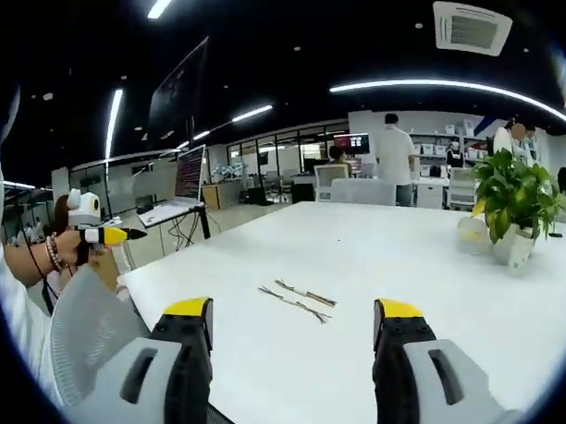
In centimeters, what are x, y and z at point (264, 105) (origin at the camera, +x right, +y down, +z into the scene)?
(-46.8, -266.7, 436.7)

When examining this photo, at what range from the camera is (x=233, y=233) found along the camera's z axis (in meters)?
0.83

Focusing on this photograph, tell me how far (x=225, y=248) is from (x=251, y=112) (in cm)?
480.6

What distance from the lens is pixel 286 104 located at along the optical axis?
4596mm

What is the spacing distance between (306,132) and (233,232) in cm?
514.5

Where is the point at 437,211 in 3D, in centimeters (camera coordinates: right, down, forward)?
(84.9, -1.0, 82.6)

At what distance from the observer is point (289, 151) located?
17.752ft

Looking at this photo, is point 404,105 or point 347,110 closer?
point 404,105

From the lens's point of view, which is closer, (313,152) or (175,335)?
(175,335)

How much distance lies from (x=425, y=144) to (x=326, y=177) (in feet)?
11.68

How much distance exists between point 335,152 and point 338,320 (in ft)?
8.95

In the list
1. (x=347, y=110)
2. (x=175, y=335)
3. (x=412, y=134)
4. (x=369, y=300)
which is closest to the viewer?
(x=175, y=335)

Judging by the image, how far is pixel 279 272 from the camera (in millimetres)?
486

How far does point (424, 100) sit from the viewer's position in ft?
11.76

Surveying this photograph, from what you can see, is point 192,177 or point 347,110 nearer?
point 192,177

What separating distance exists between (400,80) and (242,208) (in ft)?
15.74

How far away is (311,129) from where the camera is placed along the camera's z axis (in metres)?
5.27

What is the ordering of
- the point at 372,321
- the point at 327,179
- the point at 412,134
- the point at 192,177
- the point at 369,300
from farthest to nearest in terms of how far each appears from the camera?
the point at 412,134 → the point at 327,179 → the point at 192,177 → the point at 369,300 → the point at 372,321

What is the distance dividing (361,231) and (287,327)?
51.5 centimetres

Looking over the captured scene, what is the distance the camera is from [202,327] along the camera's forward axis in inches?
2.92

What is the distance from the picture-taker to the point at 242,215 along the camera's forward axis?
13.928 feet

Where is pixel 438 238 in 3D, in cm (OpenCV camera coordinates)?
(54.9, 9.2, 52.4)

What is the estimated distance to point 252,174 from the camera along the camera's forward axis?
18.241ft
